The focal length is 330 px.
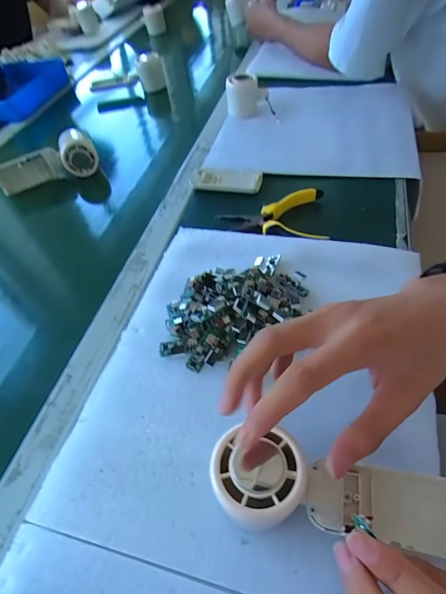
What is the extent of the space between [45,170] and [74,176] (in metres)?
0.047

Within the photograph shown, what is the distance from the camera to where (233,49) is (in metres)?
1.017

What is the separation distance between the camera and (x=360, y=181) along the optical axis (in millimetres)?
491

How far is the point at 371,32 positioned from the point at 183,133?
0.753 m

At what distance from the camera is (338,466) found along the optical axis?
173 mm

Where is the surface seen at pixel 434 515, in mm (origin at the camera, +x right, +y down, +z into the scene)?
(126, 131, 183)

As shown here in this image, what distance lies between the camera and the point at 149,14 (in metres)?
1.095

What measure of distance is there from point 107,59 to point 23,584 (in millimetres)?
1429

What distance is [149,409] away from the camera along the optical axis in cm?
26.7

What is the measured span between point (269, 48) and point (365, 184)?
2.038 ft

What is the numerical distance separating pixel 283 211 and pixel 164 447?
33.7cm

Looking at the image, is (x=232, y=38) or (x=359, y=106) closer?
(x=359, y=106)

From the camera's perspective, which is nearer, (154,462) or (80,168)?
(154,462)

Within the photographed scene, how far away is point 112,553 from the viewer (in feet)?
0.665

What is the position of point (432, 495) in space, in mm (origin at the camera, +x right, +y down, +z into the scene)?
(129, 123, 190)

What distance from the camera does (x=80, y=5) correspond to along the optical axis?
1.104 m

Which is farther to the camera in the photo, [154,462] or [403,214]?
[403,214]

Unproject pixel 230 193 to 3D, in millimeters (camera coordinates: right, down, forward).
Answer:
(12, -149, 511)

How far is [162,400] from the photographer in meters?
0.271

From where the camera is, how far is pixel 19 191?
1.936 feet

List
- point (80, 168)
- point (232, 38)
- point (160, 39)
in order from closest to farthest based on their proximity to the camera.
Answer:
point (80, 168), point (232, 38), point (160, 39)

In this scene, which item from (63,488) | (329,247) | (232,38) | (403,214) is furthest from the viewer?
(232,38)
